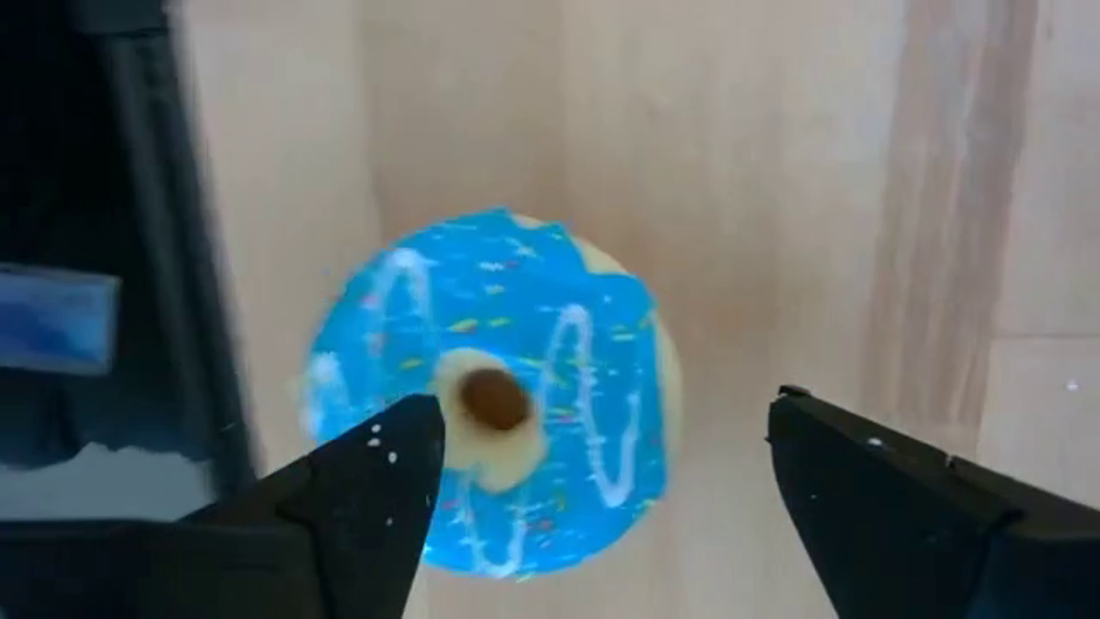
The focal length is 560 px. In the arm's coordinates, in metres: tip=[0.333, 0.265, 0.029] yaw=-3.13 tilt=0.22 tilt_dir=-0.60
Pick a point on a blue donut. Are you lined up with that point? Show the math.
Blue donut: pixel (490, 413)
Going straight down, the gripper lands at: (605, 407)
Offset right in the image ≈ -0.026 m
Offset up in the image ≈ -0.008 m
Image right, in the arm's axes = (cos(yaw), sin(yaw)) = (cos(-3.13), sin(-3.13)) = (-1.000, -0.012)
Image up, in the arm's axes = (-sin(yaw), cos(yaw)) = (0.012, -1.000)
Move = offset right · image right + offset up · image up = -0.026 · (-1.000, -0.012) + (-0.008) · (0.012, -1.000) = (0.026, 0.008) m
Goal = tip + move = (0.333, 0.265) + (0.026, 0.008) = (0.359, 0.273) m
Distance to move = √(0.026² + 0.008²) = 0.027 m
Lined up (within 0.02 m)? 0.027 ≥ 0.02, so no
